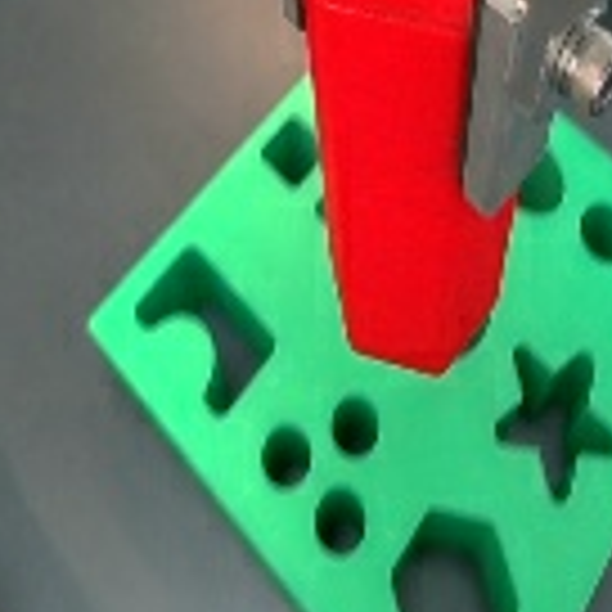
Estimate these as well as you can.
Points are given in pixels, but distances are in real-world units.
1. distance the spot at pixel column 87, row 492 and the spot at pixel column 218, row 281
~101 millimetres.
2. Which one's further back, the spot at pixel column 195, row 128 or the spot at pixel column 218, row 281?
The spot at pixel column 195, row 128.
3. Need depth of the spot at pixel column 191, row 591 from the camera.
~350 millimetres.
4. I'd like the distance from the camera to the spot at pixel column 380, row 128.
~132 millimetres.
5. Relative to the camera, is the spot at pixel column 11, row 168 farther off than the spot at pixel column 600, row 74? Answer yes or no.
Yes.
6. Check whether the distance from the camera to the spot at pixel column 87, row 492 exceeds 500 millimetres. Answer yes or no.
No.
